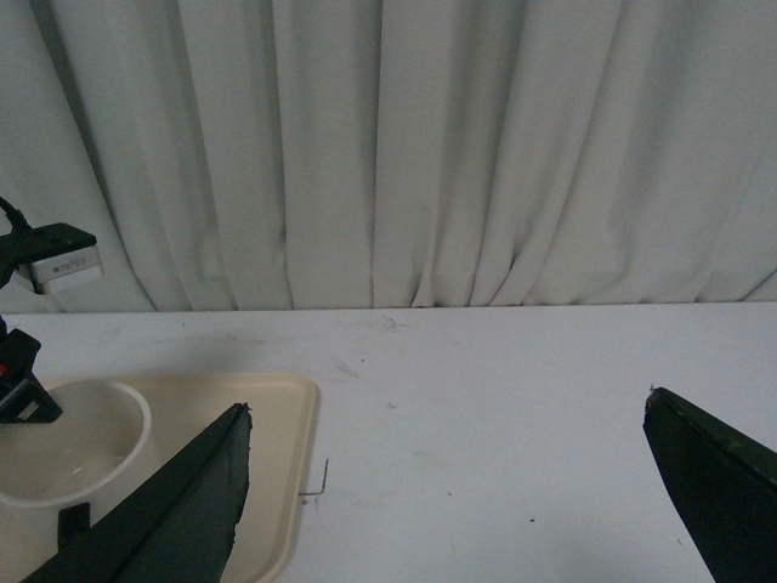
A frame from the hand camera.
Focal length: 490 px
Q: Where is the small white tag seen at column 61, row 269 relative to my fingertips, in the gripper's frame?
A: 221 mm to the left, 70 mm down, 201 mm forward
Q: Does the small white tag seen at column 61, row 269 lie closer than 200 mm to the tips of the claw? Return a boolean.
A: False
